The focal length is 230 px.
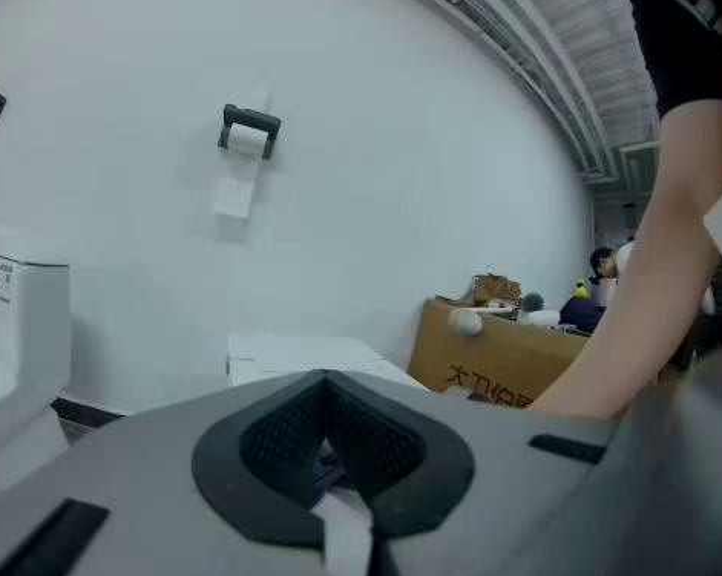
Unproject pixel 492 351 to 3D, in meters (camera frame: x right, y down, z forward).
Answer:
(0.399, 0.196, 0.664)

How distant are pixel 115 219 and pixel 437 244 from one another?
1142 millimetres

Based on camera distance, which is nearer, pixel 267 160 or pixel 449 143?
pixel 267 160

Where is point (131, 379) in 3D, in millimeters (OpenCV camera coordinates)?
(-670, 302, 476)

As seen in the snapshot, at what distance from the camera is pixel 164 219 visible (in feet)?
1.557

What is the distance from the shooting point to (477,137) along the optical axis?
3.457ft

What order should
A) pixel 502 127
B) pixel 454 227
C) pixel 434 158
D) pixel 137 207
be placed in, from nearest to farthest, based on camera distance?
pixel 137 207, pixel 434 158, pixel 454 227, pixel 502 127

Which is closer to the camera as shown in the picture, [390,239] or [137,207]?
[137,207]

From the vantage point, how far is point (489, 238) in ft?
3.831

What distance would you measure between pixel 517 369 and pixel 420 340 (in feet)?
1.294

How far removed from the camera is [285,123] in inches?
23.14

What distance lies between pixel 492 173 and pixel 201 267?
1462mm

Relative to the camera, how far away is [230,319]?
0.609m

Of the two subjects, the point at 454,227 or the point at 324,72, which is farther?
the point at 454,227

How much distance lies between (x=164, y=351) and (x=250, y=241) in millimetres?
421

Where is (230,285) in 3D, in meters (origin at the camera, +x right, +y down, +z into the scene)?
(-0.370, 0.000, 0.595)

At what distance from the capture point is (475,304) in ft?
3.510

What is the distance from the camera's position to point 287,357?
1.549 feet

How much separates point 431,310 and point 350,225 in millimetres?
454

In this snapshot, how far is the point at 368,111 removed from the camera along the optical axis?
0.720 m

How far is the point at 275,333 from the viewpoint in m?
0.682

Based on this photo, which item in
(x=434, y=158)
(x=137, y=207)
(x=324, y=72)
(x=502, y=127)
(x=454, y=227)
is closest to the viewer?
(x=137, y=207)

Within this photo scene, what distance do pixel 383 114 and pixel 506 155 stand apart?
0.967m
